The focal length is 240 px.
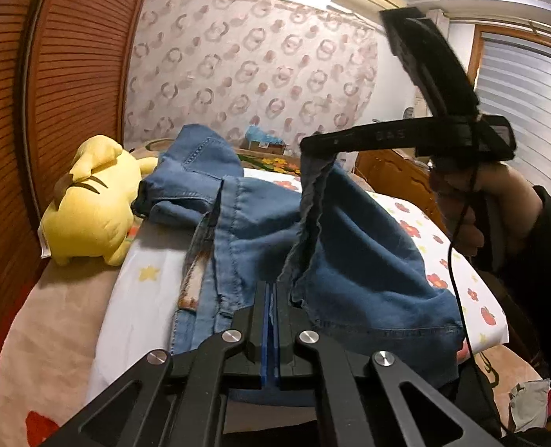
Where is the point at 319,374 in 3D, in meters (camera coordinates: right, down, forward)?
(0.013, 0.044, 0.061)

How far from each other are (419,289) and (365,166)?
7.247ft

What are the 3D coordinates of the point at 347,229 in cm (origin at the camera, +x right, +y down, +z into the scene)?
(5.7, 0.5, 18.7)

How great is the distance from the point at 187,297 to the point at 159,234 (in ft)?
0.443

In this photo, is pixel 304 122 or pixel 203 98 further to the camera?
pixel 304 122

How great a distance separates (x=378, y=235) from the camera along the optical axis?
19.8 cm

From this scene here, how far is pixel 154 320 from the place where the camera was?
0.600ft

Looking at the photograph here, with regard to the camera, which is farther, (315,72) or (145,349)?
(315,72)

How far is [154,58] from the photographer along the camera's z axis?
1.418 m

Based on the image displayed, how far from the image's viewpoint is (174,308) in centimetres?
20.1

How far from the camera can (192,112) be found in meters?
1.760

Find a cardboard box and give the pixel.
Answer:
(266, 146)

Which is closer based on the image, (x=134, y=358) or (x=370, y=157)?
(x=134, y=358)

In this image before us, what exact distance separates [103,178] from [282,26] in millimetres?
1863

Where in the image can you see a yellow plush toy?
(89, 203)

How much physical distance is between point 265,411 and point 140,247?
0.218 metres

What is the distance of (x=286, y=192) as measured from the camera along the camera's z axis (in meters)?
0.256

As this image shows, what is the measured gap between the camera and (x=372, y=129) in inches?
5.10

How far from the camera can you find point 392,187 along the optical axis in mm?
1816
